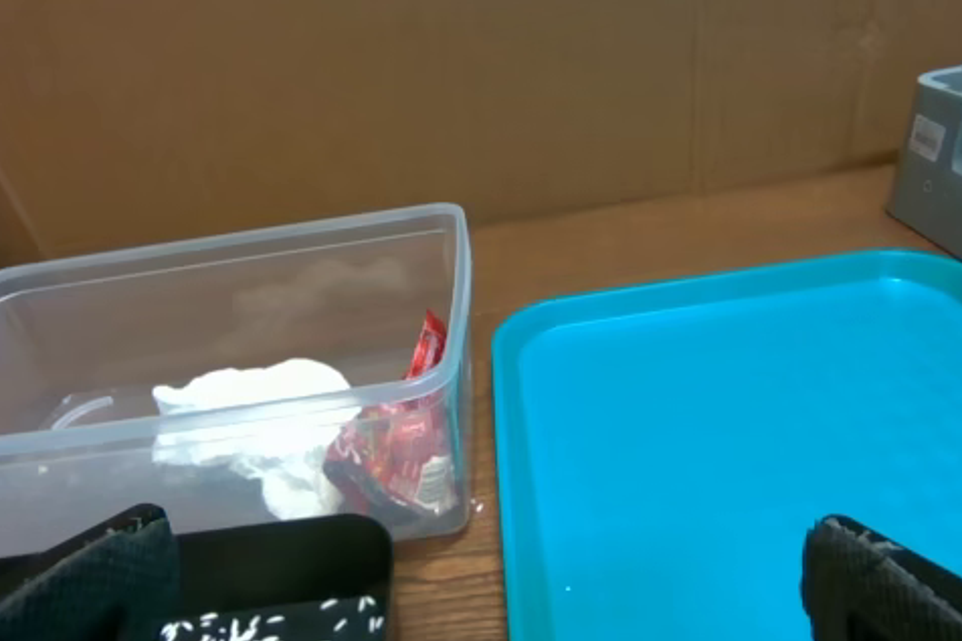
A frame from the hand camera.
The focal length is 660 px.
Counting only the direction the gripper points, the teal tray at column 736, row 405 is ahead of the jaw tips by 0.223 metres.
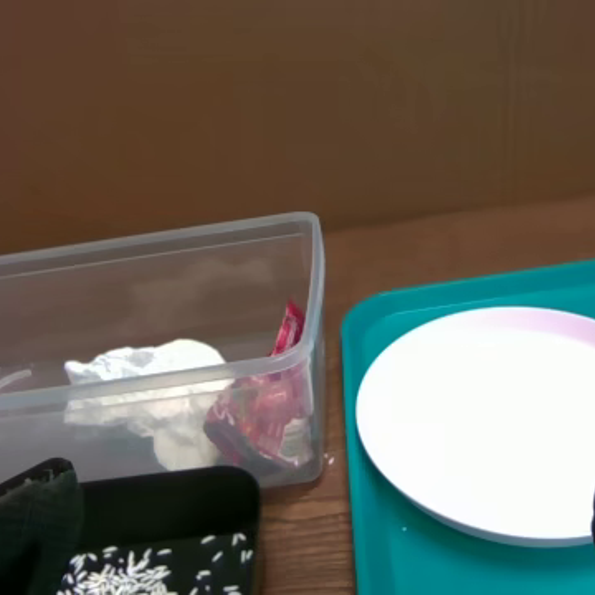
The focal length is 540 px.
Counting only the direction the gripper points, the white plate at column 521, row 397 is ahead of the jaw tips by 0.201 metres.
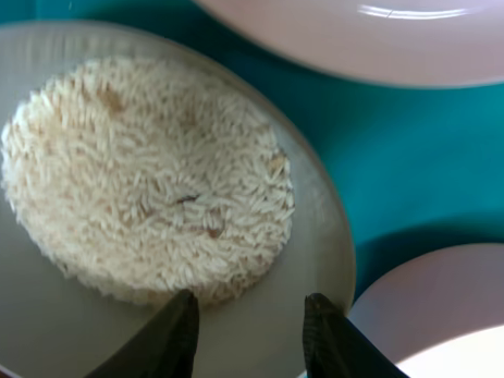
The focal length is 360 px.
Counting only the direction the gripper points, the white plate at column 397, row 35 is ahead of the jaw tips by 0.029 metres.
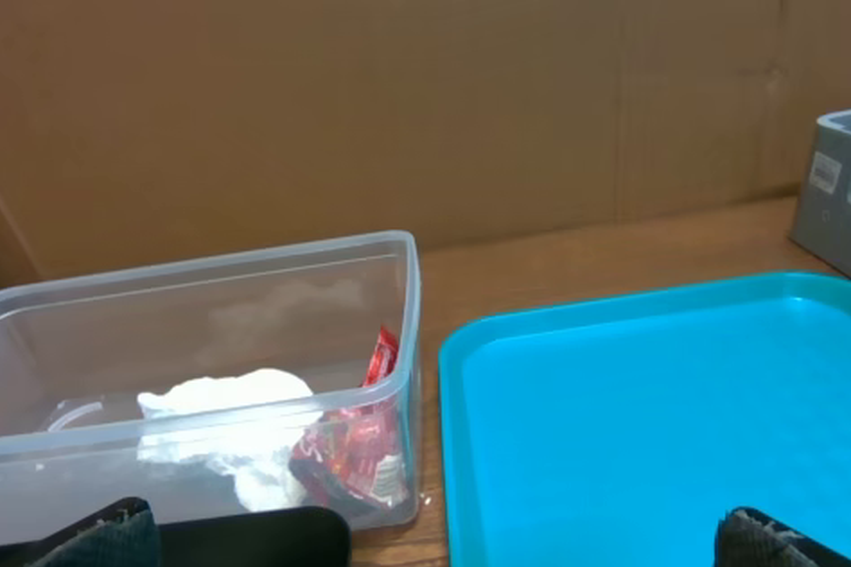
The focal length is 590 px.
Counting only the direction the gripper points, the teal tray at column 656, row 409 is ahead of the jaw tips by 0.223 metres.
